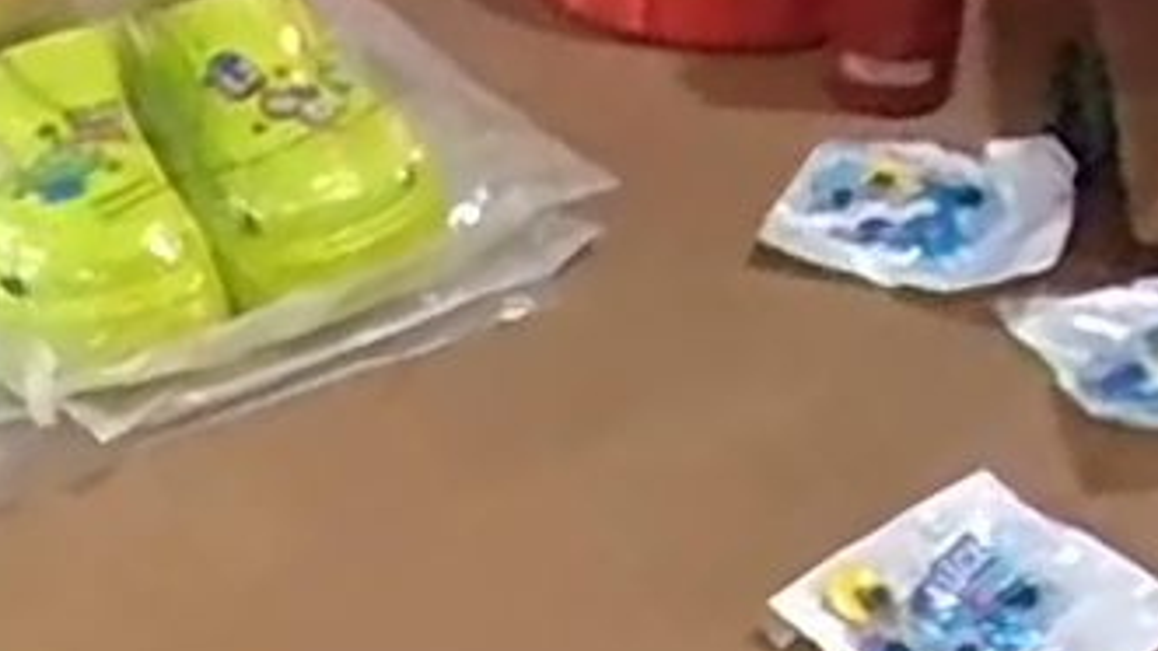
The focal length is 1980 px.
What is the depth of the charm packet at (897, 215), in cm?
93.1
